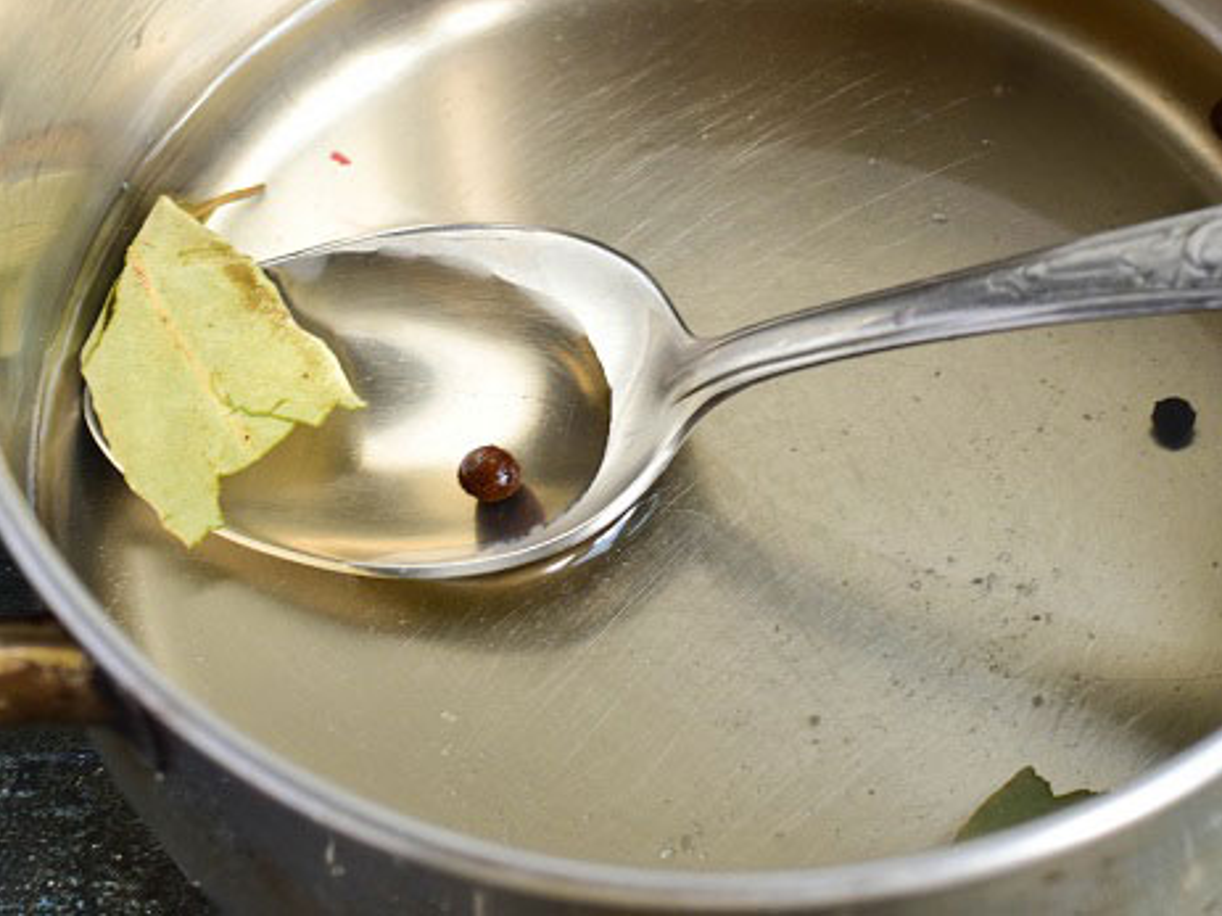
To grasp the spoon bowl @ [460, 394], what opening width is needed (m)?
0.041 meters
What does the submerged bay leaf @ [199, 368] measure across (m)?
0.028 meters
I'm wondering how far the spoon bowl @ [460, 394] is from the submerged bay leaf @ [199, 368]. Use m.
0.029 meters
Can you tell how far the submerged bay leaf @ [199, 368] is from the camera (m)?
0.375 meters
